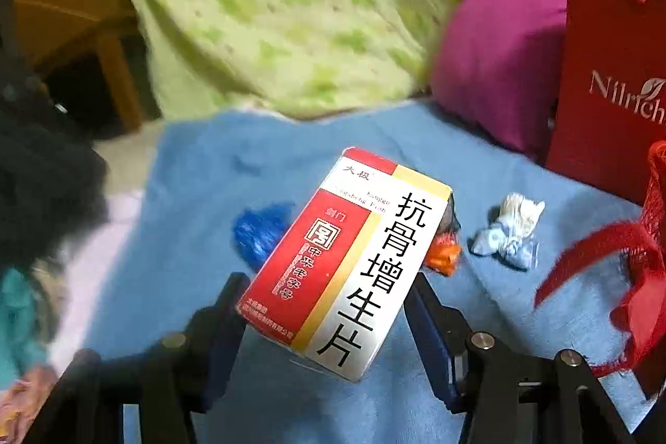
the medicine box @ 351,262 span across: 46 millimetres.
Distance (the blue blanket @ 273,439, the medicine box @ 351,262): 233 millimetres.
